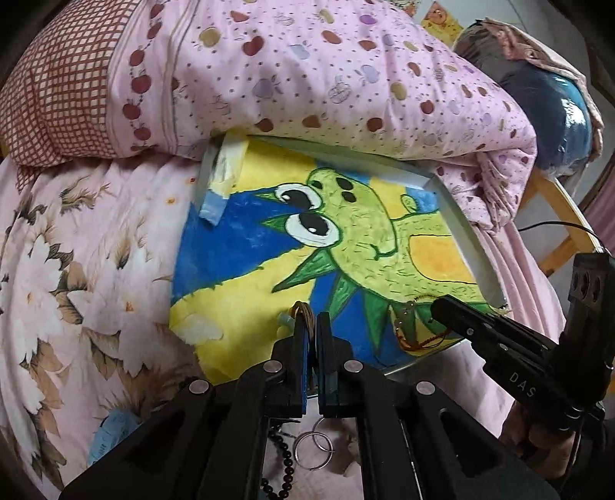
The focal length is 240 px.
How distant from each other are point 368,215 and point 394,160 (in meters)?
0.115

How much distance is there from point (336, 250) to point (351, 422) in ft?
0.493

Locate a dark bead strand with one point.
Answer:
(286,461)

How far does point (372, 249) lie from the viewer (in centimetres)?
24.0

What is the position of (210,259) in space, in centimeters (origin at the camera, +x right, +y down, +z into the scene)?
(-7.2, 0.0, 16.4)

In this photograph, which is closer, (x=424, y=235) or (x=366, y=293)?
(x=366, y=293)

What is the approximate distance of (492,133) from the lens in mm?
220

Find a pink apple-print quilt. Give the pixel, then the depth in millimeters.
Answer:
(307, 76), 147 millimeters

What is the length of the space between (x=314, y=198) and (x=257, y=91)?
0.132 metres

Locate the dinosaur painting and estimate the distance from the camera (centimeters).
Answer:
(346, 246), 22.9 centimeters

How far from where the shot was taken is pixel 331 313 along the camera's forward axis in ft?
0.604

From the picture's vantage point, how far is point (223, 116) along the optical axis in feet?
0.541

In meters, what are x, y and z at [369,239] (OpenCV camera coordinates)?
(0.064, -0.021, 0.246)

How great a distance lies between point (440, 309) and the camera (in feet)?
0.503

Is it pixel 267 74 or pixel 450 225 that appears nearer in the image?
pixel 267 74

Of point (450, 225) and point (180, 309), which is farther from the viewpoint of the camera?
point (450, 225)

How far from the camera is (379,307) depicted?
0.662 feet

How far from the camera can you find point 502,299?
23.6 cm

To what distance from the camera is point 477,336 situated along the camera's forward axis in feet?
0.399

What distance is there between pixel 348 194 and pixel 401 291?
5.15 inches
